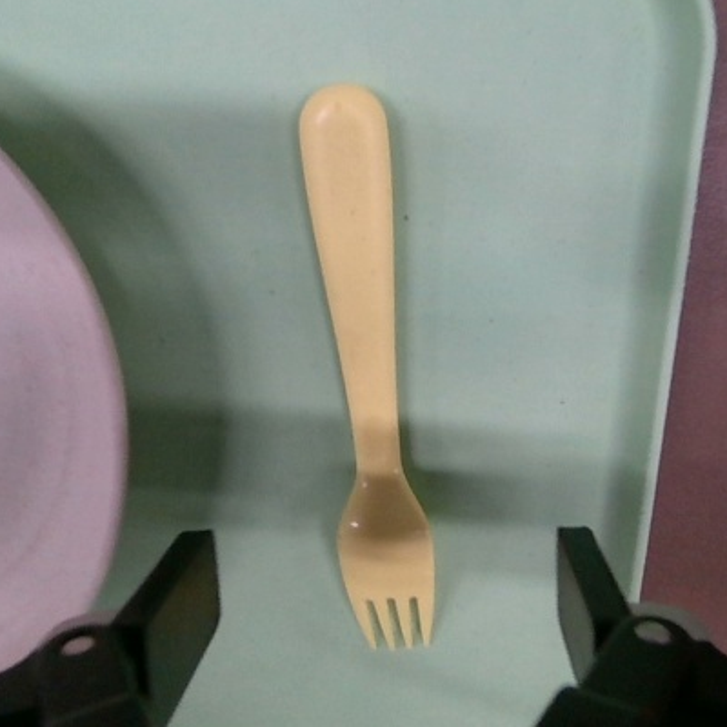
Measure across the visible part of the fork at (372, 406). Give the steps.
True size ≈ 15.3 cm
Edges: (342, 86), (395, 646)
Size in pixels = √((395 - 342)² + (646 - 86)²) = 563 px
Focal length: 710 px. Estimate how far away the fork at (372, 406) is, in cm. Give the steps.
Distance from the camera = focal length · true size / size in pixels = 710 · 15.3 / 563 = 19.3 cm
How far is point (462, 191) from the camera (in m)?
0.180
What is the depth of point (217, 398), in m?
0.191
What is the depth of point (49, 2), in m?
0.173
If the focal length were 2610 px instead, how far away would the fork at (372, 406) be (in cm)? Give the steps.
Distance from the camera = focal length · true size / size in pixels = 2610 · 15.3 / 563 = 70.9 cm
